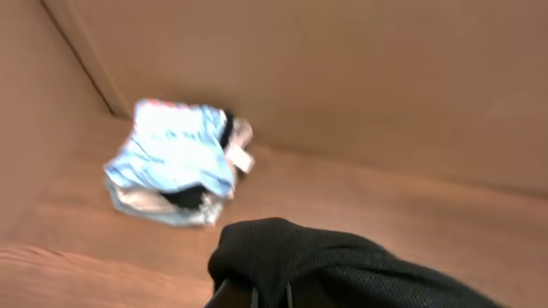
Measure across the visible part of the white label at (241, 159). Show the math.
True size ≈ 7.0 cm
Edges: (229, 149), (251, 167)
Apparent size = √((251 − 229)² + (167 − 149)²) = 28 px
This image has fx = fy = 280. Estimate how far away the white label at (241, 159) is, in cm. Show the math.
Depth = focal length × true size / apparent size = 280 × 7.0 / 28 = 70.0 cm
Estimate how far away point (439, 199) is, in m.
0.75
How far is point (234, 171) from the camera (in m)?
0.66
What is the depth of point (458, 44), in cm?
45.5
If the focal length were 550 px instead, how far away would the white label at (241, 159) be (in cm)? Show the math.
Depth = focal length × true size / apparent size = 550 × 7.0 / 28 = 137.5 cm
